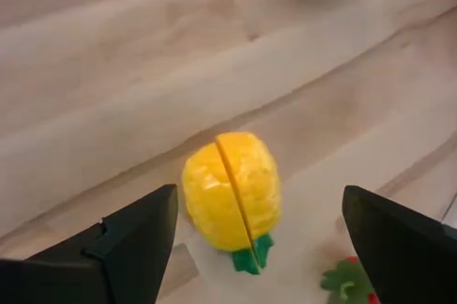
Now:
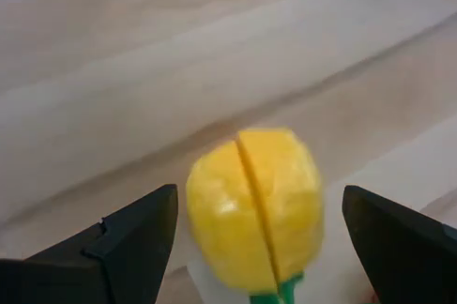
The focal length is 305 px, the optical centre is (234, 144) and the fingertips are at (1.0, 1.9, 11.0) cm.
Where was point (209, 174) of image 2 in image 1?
[197, 164]
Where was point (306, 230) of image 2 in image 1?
[265, 197]
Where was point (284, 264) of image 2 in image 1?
[253, 222]
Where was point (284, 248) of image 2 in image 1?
[251, 209]
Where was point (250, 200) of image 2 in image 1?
[226, 177]
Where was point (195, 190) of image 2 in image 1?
[188, 177]
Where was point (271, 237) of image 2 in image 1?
[242, 202]
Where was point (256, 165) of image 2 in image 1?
[229, 155]
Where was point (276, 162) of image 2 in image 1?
[242, 152]
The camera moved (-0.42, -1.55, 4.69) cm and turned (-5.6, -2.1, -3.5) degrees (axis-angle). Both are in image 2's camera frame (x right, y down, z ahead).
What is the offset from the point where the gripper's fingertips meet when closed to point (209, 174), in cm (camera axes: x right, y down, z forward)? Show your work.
Same point in image 1: (197, 164)
Lens distortion: small
Corrected for the turn = (197, 164) rotated by (5.6, 2.1, 3.5) degrees = (208, 132)
Disparity in y = 132 - 174 = -42 px
Pixels from centre = 132 - 144 = -12 px
Depth = (focal length · move down - pixels from centre · move ahead) / disparity = (305 · (-1.55) - (-12) · 4.69) / (-42) = (-472.75 - (-56.28)) / (-42) = -416.47 / (-42) = 9.9 cm
Right of the camera = (x - centre x) · depth / focal length = (209 - 234) · 9.9 / 305 = -0.8 cm
Down from the camera = (y - centre y) · depth / focal length = (174 - 144) · 9.9 / 305 = 1.0 cm
From the fingertips = (right, down, depth) - fingertips = (-0.8, 1.0, 9.9) - (1.0, 1.9, 11.0) = (-1.8, -0.9, -1.1) cm
Would the fingertips close on that exact spot? maybe
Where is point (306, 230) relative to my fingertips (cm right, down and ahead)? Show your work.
Same point in image 1: (265, 197)
Lens distortion: small
Corrected for the turn = (265, 197) rotated by (5.6, 2.1, 3.5) degrees = (274, 169)
Disparity in y = 169 - 230 = -61 px
Pixels from centre = 169 - 144 = 25 px
Depth = (focal length · move down - pixels from centre · move ahead) / disparity = (305 · (-1.55) - 25 · 4.69) / (-61) = (-472.75 - 117.25) / (-61) = -590 / (-61) = 9.7 cm
Right of the camera = (x - centre x) · depth / focal length = (306 - 234) · 9.7 / 305 = 2.3 cm
Down from the camera = (y - centre y) · depth / focal length = (230 - 144) · 9.7 / 305 = 2.7 cm
From the fingertips = (right, down, depth) - fingertips = (2.3, 2.7, 9.7) - (1.0, 1.9, 11.0) = (1.3, 0.8, -1.3) cm
Would the fingertips close on that exact spot? yes
